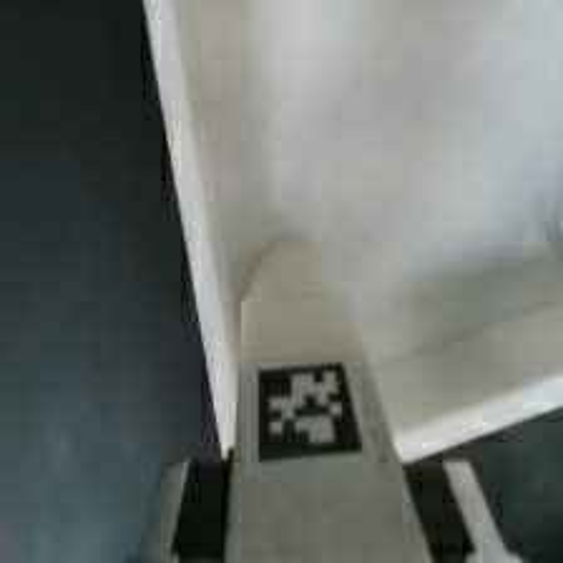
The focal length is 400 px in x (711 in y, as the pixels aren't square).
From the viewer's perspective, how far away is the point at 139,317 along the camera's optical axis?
14.3cm

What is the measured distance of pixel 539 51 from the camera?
13.3 cm

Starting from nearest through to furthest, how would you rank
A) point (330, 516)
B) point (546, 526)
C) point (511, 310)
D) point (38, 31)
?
point (330, 516) → point (38, 31) → point (511, 310) → point (546, 526)

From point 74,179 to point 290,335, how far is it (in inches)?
3.29

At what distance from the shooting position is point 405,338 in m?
0.136

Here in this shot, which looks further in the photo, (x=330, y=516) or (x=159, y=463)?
(x=159, y=463)

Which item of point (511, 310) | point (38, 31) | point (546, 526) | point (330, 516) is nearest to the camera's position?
point (330, 516)

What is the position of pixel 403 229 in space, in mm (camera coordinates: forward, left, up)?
(140, -41, 9)

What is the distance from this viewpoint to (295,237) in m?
0.130

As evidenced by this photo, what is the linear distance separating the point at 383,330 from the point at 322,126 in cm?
4.4

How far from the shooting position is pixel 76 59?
12.4 cm

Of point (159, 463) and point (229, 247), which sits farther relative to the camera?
point (159, 463)

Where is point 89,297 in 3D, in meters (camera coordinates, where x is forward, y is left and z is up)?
(0.140, 0.069, -0.004)

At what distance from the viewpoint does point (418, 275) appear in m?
0.138

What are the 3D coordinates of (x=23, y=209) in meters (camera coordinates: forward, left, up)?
(0.132, 0.087, 0.013)

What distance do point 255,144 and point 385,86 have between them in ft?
0.146

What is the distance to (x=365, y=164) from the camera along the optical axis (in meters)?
0.135

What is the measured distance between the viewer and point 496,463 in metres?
0.167

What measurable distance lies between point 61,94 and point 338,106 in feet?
0.289

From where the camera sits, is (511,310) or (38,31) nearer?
(38,31)

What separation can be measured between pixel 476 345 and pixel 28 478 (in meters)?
0.168

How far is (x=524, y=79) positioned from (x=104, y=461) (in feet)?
0.558

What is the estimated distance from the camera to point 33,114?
126 mm
